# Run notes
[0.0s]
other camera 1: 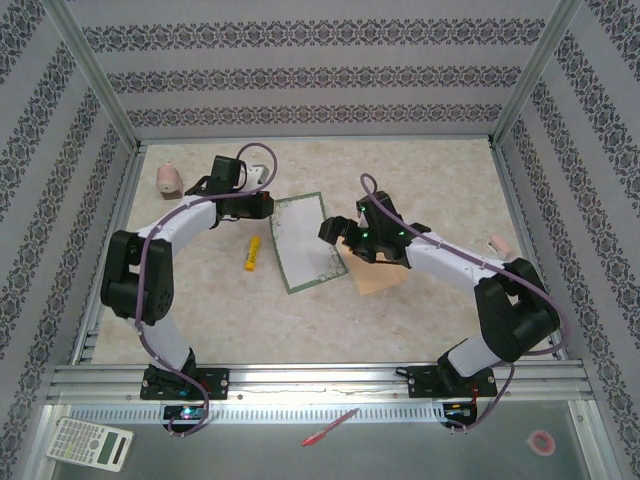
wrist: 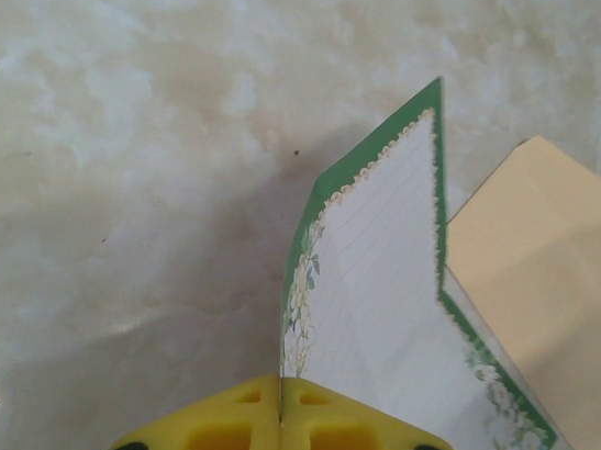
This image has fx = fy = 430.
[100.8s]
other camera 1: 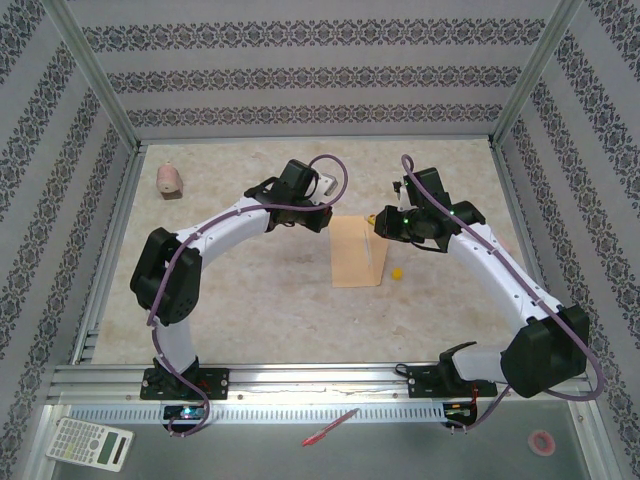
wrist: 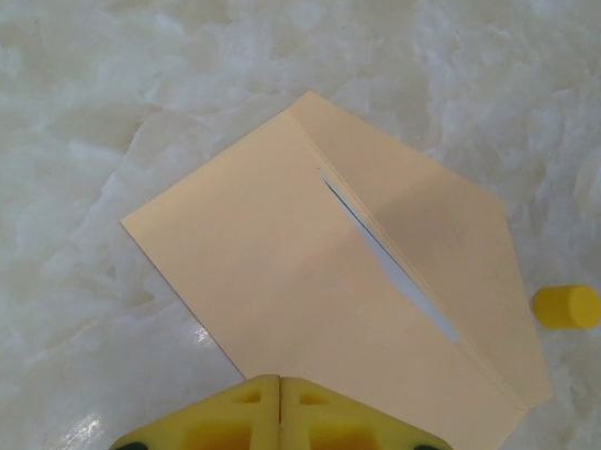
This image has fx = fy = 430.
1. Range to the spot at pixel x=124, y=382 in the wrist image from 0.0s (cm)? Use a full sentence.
Looking through the camera, the spot at pixel x=124, y=382 in the wrist image from 0.0s is about 16.5 centimetres away.
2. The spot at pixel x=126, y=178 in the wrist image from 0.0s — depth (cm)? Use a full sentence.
Relative to the camera, the spot at pixel x=126, y=178 in the wrist image from 0.0s sits at a depth of 18.1 centimetres.
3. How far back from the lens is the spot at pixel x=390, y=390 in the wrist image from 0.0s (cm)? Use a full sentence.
The spot at pixel x=390, y=390 in the wrist image from 0.0s appears at a camera distance of 21.1 centimetres.
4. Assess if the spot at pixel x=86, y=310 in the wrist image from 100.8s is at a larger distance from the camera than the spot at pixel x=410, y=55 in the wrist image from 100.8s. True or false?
False
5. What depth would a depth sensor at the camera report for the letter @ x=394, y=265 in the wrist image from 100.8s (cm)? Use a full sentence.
The picture puts the letter @ x=394, y=265 in the wrist image from 100.8s at a depth of 24.3 centimetres.
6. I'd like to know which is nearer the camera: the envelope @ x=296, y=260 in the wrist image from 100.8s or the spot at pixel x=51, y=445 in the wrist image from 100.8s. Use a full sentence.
From the camera's viewpoint, the closer of the envelope @ x=296, y=260 in the wrist image from 100.8s and the spot at pixel x=51, y=445 in the wrist image from 100.8s is the spot at pixel x=51, y=445 in the wrist image from 100.8s.
